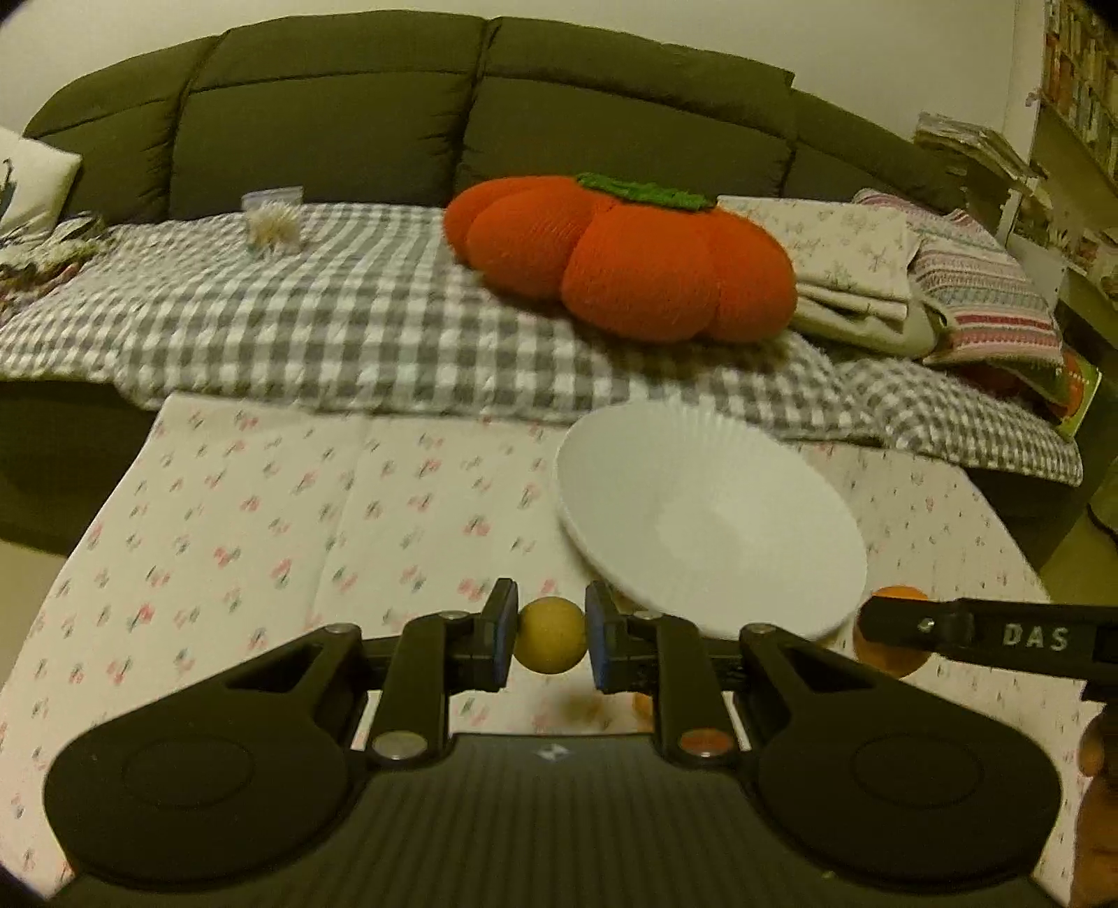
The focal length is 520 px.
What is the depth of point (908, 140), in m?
0.92
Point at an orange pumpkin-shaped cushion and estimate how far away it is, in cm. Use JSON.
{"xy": [665, 269], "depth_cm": 38.3}
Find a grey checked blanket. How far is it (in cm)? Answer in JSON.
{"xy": [374, 320], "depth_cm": 39.5}
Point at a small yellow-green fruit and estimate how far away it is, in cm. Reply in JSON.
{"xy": [553, 626], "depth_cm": 14.2}
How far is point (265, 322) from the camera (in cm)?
37.3
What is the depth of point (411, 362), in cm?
38.8
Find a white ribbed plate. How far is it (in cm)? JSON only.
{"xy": [708, 522], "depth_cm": 34.9}
